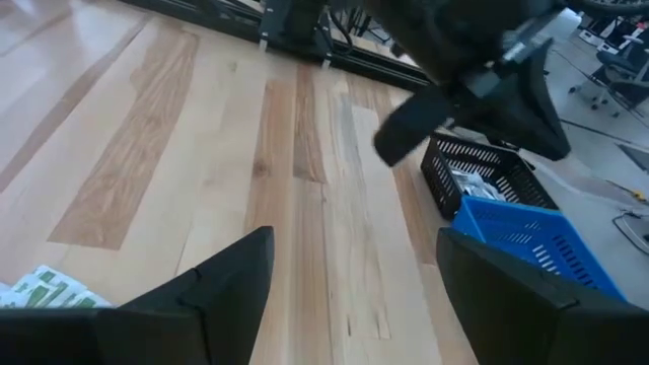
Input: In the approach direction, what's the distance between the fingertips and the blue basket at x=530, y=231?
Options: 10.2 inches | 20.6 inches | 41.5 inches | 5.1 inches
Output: 10.2 inches
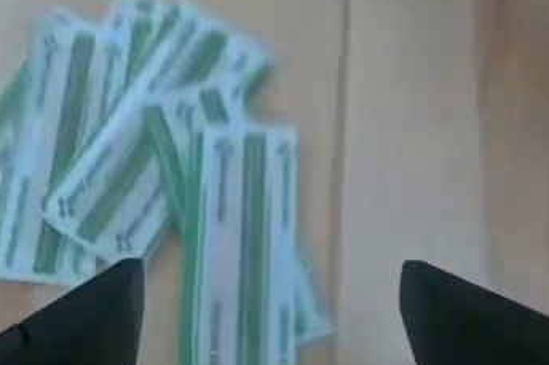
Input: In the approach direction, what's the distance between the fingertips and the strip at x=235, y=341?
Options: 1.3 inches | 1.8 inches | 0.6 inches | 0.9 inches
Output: 1.3 inches
